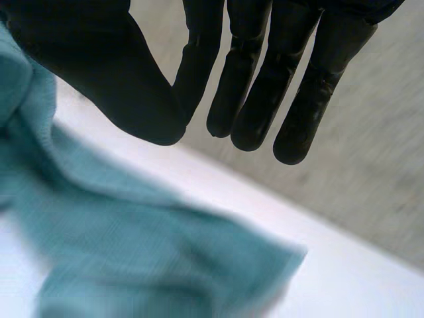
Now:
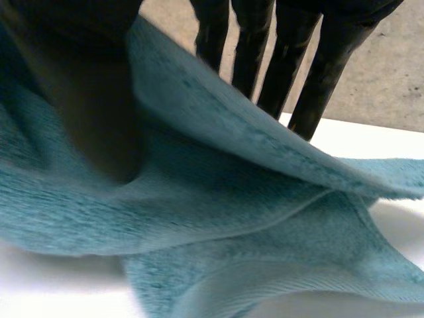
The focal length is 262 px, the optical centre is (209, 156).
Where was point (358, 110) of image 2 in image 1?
[264, 178]
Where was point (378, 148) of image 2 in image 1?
[260, 215]
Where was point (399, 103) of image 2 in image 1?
[292, 182]
